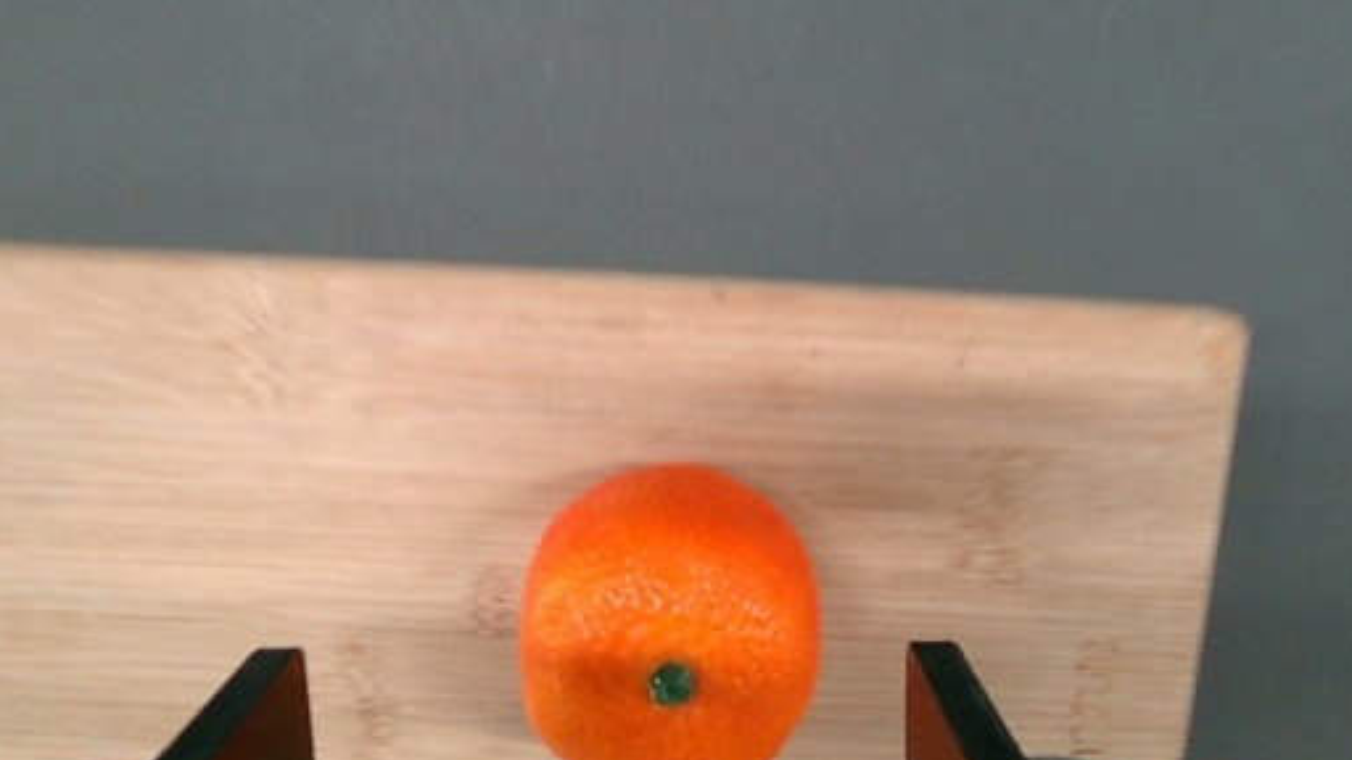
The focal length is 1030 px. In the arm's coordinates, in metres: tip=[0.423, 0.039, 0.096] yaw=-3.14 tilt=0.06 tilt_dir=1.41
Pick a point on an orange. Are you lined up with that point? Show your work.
Orange: pixel (672, 602)
Where the gripper would land: (626, 607)
Offset right in the image ≈ 0.009 m
Offset up in the image ≈ 0.001 m
Image right, in the arm's axes = (cos(yaw), sin(yaw)) = (cos(-3.14), sin(-3.14)) = (-1.000, -0.002)
Image up, in the arm's axes = (-sin(yaw), cos(yaw)) = (0.002, -1.000)
Move = offset right × image right + offset up × image up = 0.009 × (-1.000, -0.002) + 0.001 × (0.002, -1.000) = (-0.009, -0.001) m
Target = tip + move = (0.423, 0.039) + (-0.009, -0.001) = (0.414, 0.038) m
Distance to move = √((-0.009)² + (-0.001)²) = 0.009 m
Lined up (within 0.02 m)? 0.009 < 0.02, so yes
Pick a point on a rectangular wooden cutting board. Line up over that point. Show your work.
Rectangular wooden cutting board: pixel (172, 460)
Where the gripper would land: (626, 607)
Offset right in the image ≈ -0.116 m
Offset up in the image ≈ 0.017 m
Image right, in the arm's axes = (cos(yaw), sin(yaw)) = (cos(-3.14), sin(-3.14)) = (-1.000, -0.002)
Image up, in the arm's axes = (-sin(yaw), cos(yaw)) = (0.002, -1.000)
Move = offset right × image right + offset up × image up = -0.116 × (-1.000, -0.002) + 0.017 × (0.002, -1.000) = (0.116, -0.017) m
Target = tip + move = (0.423, 0.039) + (0.116, -0.017) = (0.539, 0.022) m
Distance to move = √(0.116² + (-0.017)²) = 0.117 m
Lined up to begin with (within 0.02 m)? 0.117 ≥ 0.02, so no
